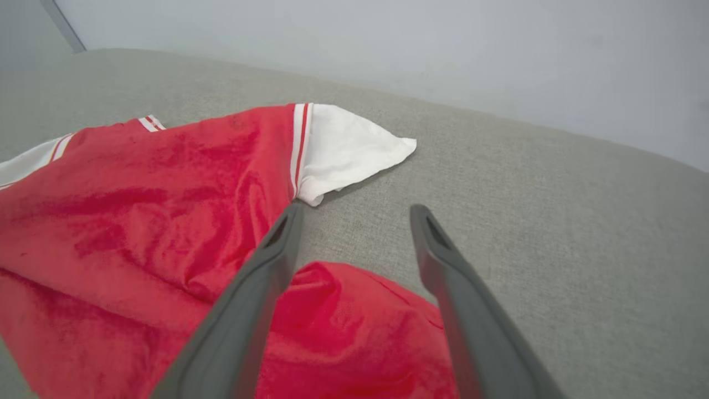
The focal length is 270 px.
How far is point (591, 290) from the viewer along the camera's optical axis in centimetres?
19.3

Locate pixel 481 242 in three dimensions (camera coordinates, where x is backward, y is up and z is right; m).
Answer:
(-0.217, -0.037, 0.104)

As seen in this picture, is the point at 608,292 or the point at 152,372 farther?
the point at 608,292

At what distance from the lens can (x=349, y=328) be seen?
16.1 cm

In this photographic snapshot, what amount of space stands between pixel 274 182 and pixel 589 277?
0.834 feet

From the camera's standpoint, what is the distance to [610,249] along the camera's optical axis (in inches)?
8.53

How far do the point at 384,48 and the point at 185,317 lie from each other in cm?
49.4

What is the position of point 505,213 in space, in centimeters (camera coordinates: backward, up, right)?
(-23.7, -1.5, 13.6)

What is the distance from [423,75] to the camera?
0.494m

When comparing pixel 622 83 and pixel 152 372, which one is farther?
pixel 622 83

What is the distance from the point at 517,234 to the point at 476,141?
0.409 ft

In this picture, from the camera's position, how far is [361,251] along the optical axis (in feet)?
0.686

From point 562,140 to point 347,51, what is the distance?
38.6 centimetres

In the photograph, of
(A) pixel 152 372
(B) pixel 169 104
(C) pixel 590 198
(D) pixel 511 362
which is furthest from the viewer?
(B) pixel 169 104

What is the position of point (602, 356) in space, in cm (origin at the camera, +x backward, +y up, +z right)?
(-16.6, -10.5, 16.3)

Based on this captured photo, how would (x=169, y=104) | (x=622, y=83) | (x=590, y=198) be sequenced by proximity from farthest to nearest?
(x=622, y=83) → (x=169, y=104) → (x=590, y=198)

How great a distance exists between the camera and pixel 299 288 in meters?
0.169

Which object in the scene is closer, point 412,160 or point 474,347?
point 474,347

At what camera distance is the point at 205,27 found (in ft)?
1.883

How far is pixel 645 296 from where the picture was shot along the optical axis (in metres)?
0.192

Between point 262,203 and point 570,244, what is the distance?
252 millimetres

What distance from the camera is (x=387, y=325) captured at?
0.159 metres

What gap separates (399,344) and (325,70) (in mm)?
530
